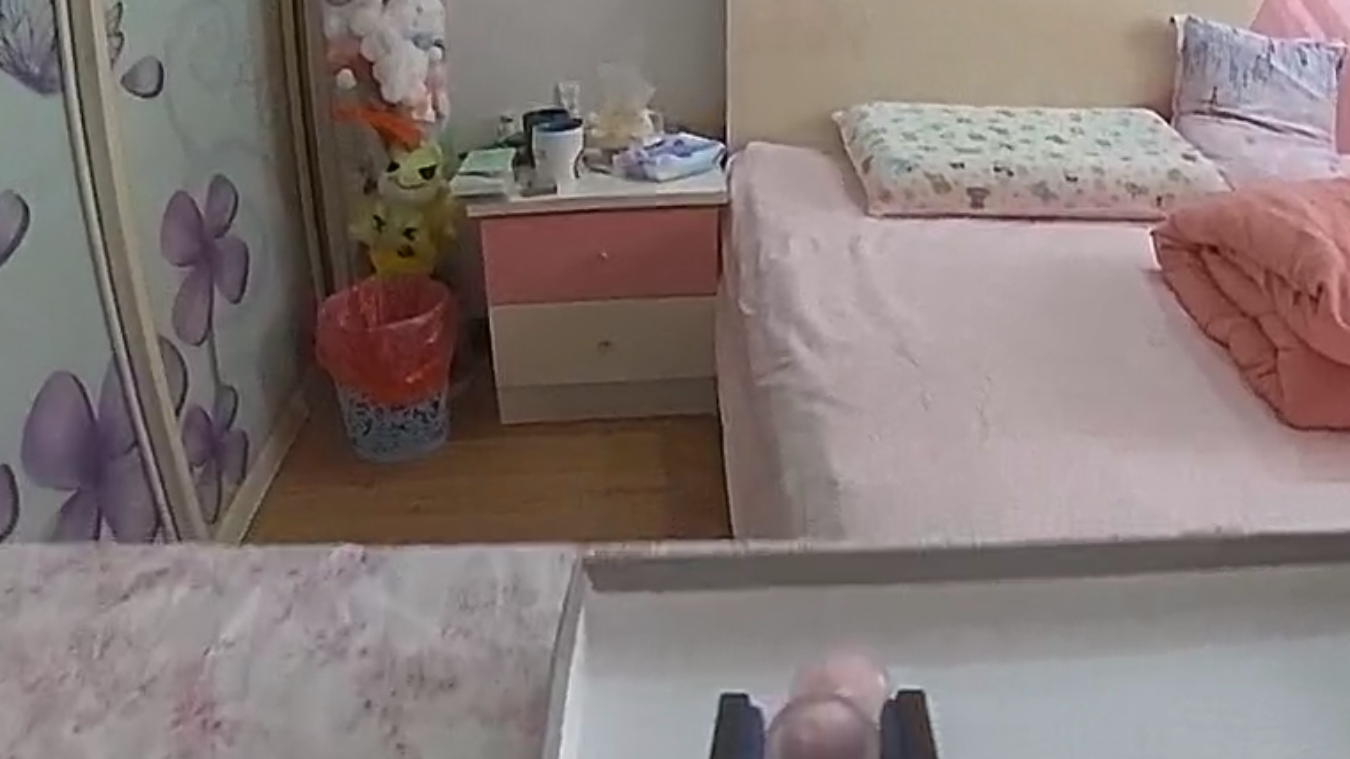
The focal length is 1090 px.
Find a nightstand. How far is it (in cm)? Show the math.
Pixel: (595, 277)
Opposite edges: (595, 172), (606, 416)
Span in pixels = sqrt((606 - 595)**2 + (416 - 172)**2) = 244 px
Actual span ~ 46.3 cm
Depth = focal length * actual span / span in pixels = 1090 * 46.3 / 244 = 206.8 cm
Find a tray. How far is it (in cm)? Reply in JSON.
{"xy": [1274, 749], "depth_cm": 34.1}
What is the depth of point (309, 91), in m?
2.003
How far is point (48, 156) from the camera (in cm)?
109.9
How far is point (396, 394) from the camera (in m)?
1.846
